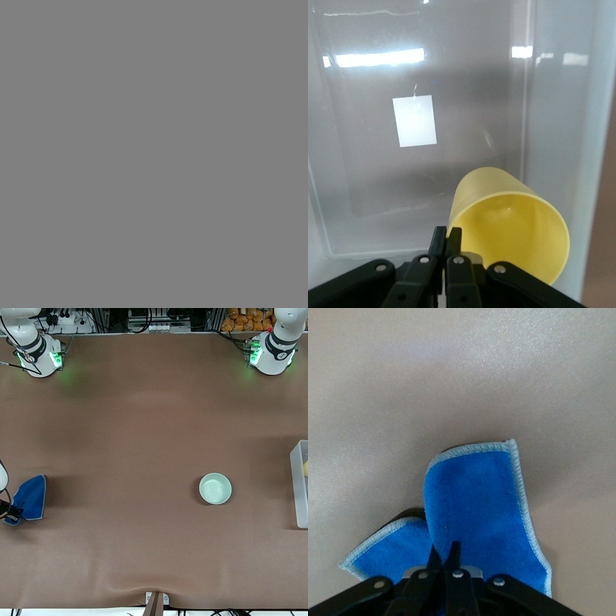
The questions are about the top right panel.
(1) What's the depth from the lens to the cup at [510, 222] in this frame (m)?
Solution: Roughly 0.223 m
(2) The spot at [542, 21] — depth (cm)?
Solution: Roughly 21.6 cm
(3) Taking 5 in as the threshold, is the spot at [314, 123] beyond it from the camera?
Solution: Yes
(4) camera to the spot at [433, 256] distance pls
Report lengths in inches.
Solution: Roughly 4.7 in
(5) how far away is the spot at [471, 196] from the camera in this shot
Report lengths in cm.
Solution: Roughly 15.9 cm
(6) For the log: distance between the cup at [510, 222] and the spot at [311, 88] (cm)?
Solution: Roughly 21.4 cm
